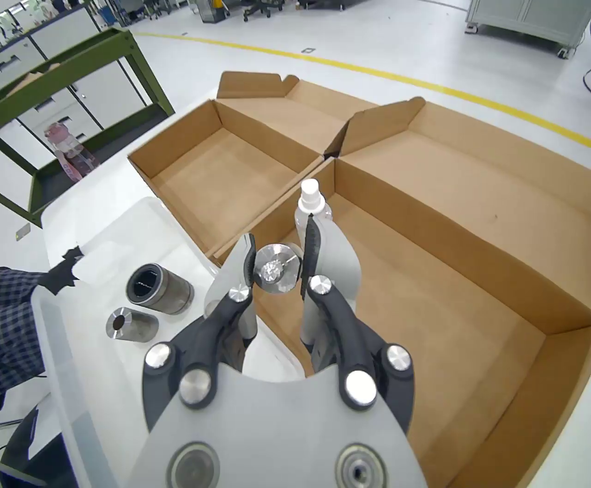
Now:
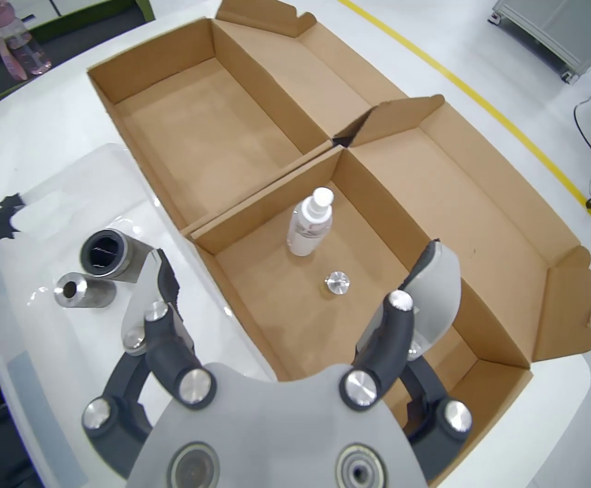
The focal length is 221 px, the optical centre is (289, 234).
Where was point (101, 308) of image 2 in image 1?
[145, 342]
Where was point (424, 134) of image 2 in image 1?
[416, 133]
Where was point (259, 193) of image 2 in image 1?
[267, 211]
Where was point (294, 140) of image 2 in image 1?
[295, 169]
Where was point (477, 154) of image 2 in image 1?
[473, 134]
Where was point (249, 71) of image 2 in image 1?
[249, 127]
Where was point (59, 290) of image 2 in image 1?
[109, 323]
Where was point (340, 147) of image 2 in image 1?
[331, 158]
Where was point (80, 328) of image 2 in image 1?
[128, 365]
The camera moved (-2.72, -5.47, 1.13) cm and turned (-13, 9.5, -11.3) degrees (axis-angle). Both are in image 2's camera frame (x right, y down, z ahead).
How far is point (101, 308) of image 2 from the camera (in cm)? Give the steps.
Match in image 1: (145, 342)
Lens distortion: too large to triangulate
Depth ≈ 26.8 cm
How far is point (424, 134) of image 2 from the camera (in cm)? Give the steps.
Match in image 1: (416, 133)
Lens distortion: too large to triangulate
Depth ≈ 36.6 cm
